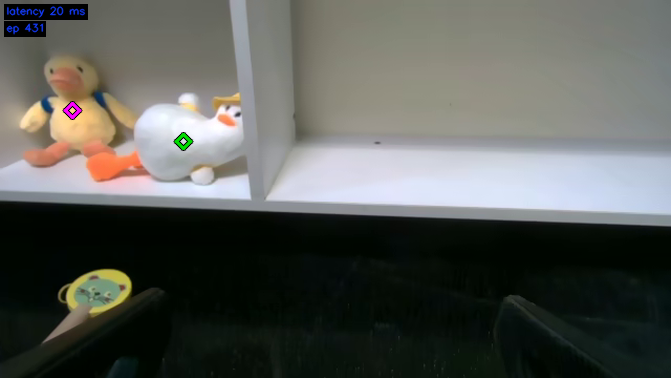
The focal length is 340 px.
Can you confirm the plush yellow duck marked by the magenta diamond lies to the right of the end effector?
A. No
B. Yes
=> A.
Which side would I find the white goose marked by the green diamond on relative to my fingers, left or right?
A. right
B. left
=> B.
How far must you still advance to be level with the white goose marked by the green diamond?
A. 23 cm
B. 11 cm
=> A.
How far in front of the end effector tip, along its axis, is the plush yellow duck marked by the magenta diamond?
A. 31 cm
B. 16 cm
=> A.
